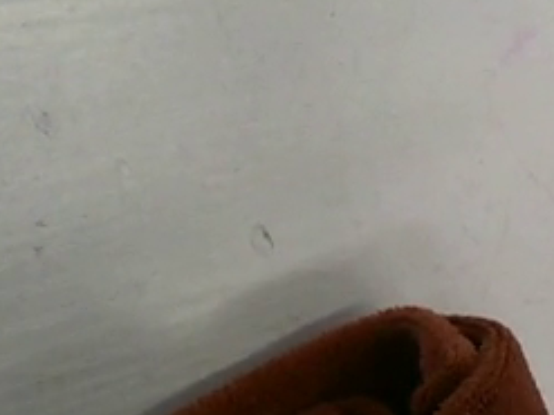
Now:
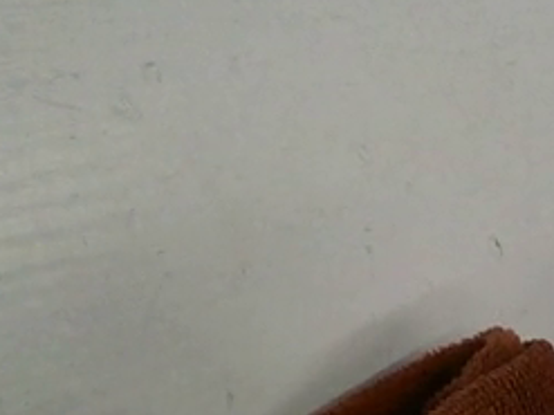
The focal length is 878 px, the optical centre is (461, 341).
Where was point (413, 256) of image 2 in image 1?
[118, 259]
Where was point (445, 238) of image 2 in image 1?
[177, 233]
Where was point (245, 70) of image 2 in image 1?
out of view
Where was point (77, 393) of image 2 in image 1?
out of view
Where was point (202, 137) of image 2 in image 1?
out of view
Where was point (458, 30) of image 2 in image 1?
out of view
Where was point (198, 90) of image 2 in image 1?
out of view
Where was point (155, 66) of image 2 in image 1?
out of view
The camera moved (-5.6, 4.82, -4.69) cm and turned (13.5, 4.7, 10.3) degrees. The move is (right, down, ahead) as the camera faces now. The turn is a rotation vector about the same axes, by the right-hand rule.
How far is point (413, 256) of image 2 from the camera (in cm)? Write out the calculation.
In image 1: (118, 259)
Lens distortion: small
With the camera's turn undone = (118, 259) rotated by (-13.5, -4.7, -10.3) degrees = (36, 540)
Disparity in x = 36 - 413 = -377 px
Pixels from centre = 36 - 461 = -425 px
Depth = (focal length × move right - pixels from centre × move ahead) / disparity = (878 × (-5.6) - (-425) × (-4.69)) / (-377) = (-4916.8 - 1993.25) / (-377) = -6910.05 / (-377) = 18.3 cm
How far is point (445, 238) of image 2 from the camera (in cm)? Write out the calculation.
In image 1: (177, 233)
Lens distortion: small
With the camera's turn undone = (177, 233) rotated by (-13.5, -4.7, -10.3) degrees = (97, 501)
Disparity in x = 97 - 445 = -348 px
Pixels from centre = 97 - 461 = -364 px
Depth = (focal length × move right - pixels from centre × move ahead) / disparity = (878 × (-5.6) - (-364) × (-4.69)) / (-348) = (-4916.8 - 1707.16) / (-348) = -6623.96 / (-348) = 19.0 cm
